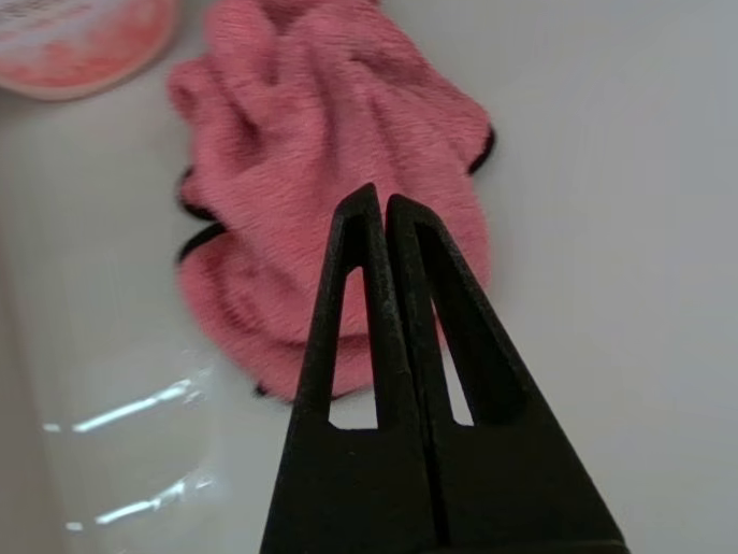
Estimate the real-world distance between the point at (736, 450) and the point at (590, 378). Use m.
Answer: ~0.057m
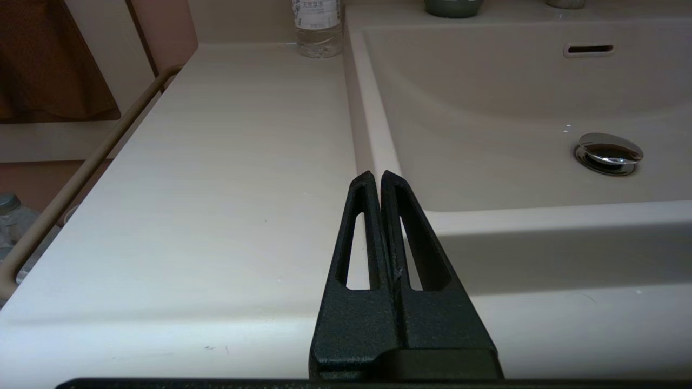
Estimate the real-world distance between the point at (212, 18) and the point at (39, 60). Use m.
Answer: ~0.263m
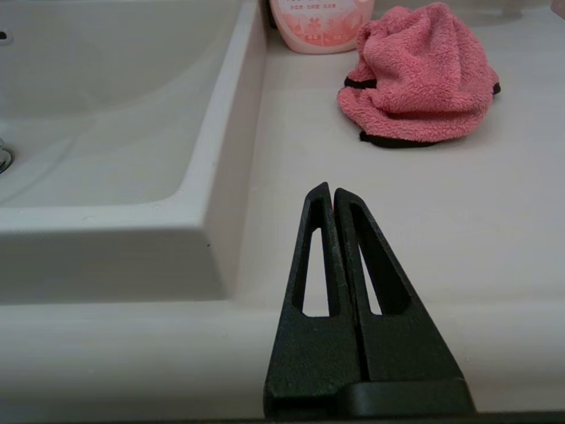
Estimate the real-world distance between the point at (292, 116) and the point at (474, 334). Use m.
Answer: ~0.225m
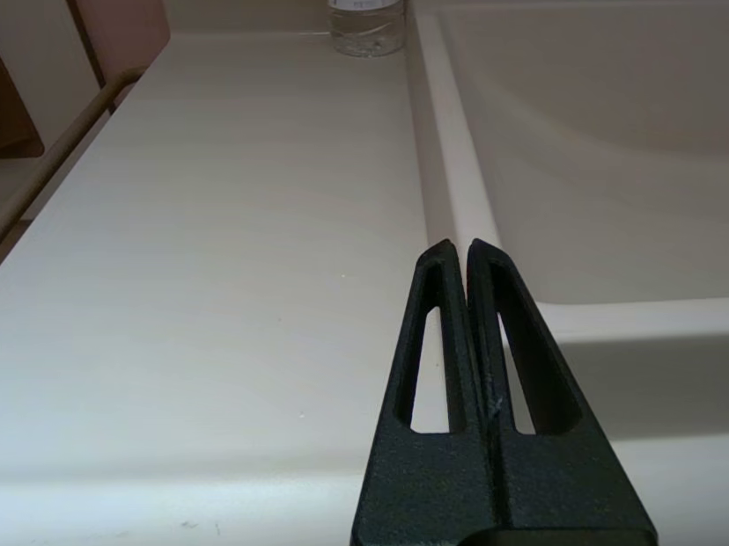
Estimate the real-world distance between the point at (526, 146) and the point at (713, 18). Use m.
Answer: ~0.173m
